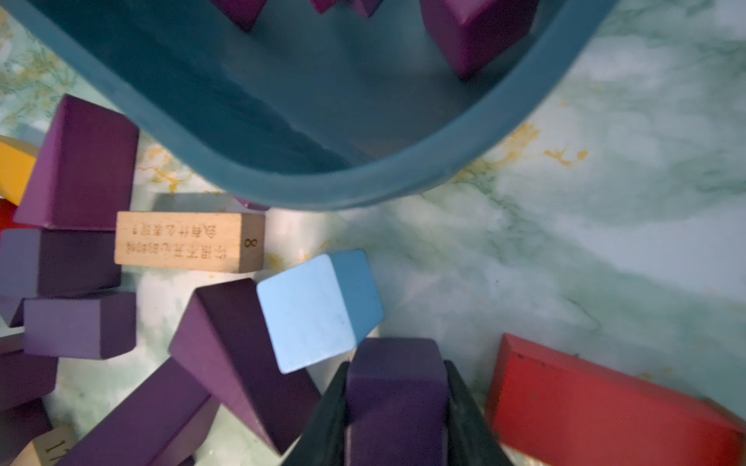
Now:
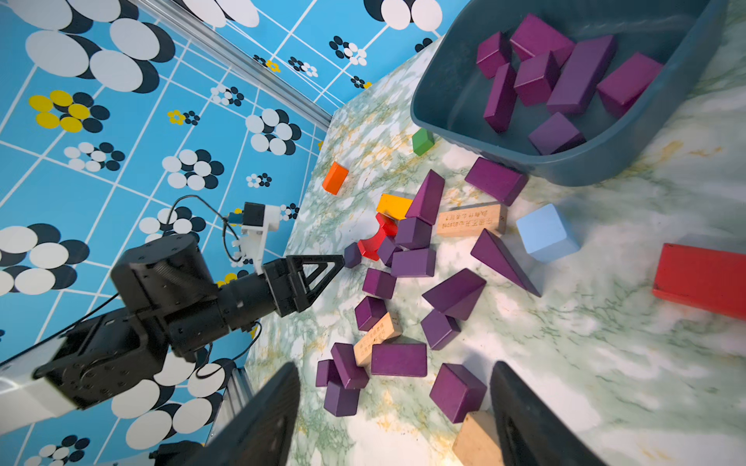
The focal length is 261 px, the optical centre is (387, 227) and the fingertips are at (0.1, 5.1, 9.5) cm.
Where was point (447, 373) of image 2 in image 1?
out of view
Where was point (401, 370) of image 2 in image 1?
out of view
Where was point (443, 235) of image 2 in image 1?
[138, 263]
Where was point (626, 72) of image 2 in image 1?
out of view
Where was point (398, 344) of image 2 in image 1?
out of view
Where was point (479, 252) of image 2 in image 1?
[186, 354]
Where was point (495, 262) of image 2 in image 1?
[218, 387]
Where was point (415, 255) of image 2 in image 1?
[73, 313]
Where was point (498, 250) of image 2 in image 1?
[227, 355]
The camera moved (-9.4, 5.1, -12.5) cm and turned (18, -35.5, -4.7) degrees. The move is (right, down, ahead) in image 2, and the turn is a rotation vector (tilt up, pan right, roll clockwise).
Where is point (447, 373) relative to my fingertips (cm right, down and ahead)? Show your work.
Match in image 1: out of view, so can't triangulate
Depth: about 21.3 cm
Right of the camera: about 4.9 cm
Down from the camera: about 11.1 cm
Offset = (right, down, depth) - fingertips = (4.9, 11.1, 21.3) - (0.1, 5.1, 9.5) = (4.8, 6.0, 11.8) cm
Would the fingertips close on that exact spot? no
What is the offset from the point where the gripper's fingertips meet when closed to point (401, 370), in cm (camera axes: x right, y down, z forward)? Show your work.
Match in image 1: out of view, so can't triangulate
Depth: about 26.7 cm
Right of the camera: about 1.4 cm
Down from the camera: about 13.6 cm
Offset = (right, down, depth) - fingertips = (1.4, 13.6, 26.7) - (0.1, 5.1, 9.5) = (1.3, 8.5, 17.2) cm
Would the fingertips close on that exact spot? no
